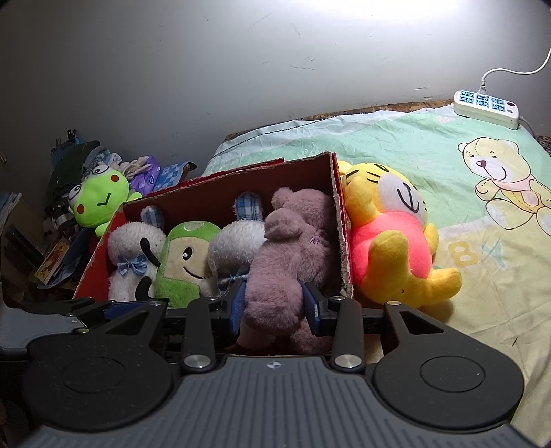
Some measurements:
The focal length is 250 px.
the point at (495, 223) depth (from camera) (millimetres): 257
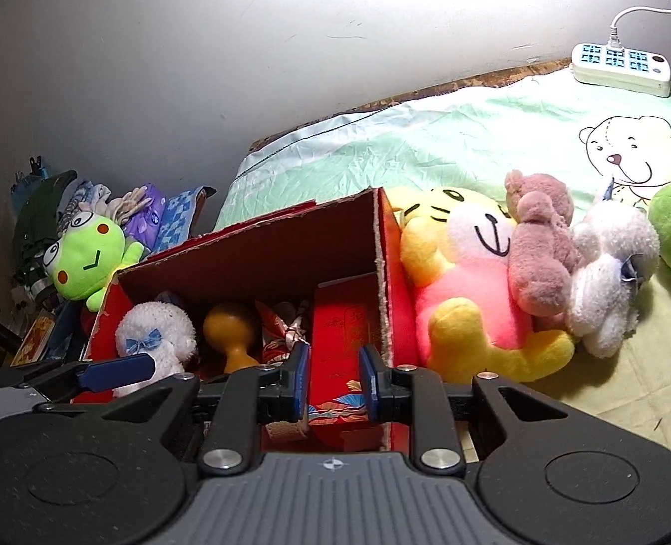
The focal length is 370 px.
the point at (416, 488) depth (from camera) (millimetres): 51
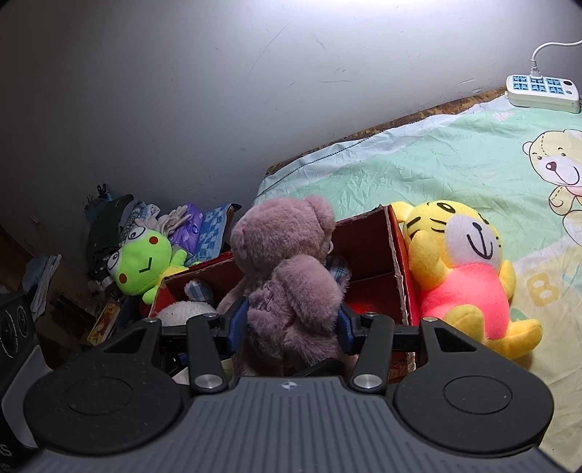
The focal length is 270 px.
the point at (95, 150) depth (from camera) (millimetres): 709
